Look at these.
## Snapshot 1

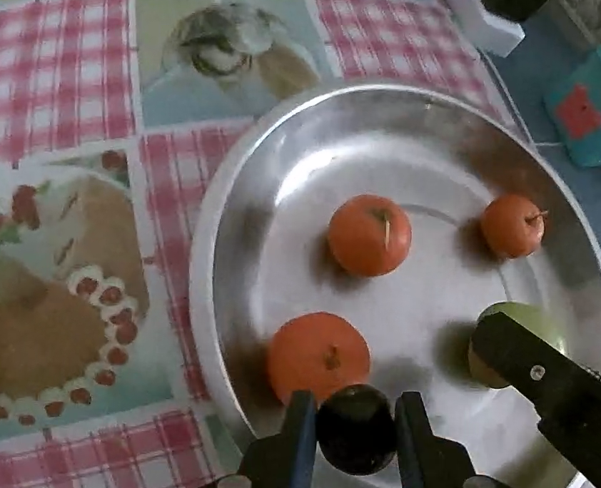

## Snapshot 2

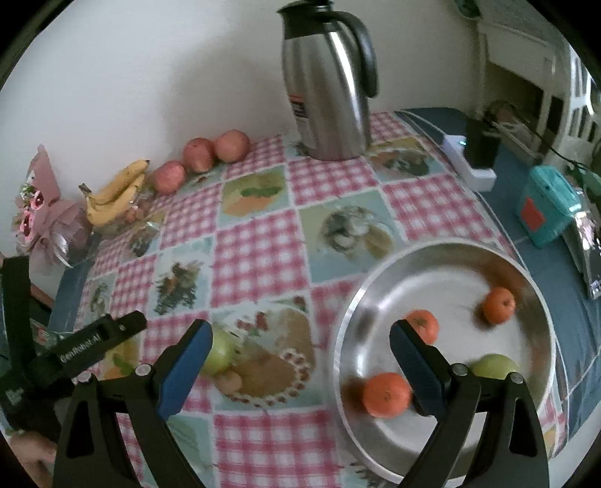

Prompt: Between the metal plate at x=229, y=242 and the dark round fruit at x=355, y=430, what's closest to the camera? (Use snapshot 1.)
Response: The dark round fruit

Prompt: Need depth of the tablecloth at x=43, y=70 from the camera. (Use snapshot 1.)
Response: 193 millimeters

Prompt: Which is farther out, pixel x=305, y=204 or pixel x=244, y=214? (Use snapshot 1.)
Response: Pixel x=305, y=204

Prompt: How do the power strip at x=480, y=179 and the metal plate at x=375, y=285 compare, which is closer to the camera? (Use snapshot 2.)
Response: The metal plate

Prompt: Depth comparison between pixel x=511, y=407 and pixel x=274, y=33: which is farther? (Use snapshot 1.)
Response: Pixel x=274, y=33

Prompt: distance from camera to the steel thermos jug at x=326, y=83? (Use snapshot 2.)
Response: 248 millimeters

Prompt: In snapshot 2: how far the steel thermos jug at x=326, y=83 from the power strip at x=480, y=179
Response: 255 millimeters

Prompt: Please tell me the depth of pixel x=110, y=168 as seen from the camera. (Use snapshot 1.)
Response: 186 millimeters

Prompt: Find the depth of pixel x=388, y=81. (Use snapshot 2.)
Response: 360 millimeters

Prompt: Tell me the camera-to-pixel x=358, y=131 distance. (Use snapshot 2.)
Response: 314 millimeters

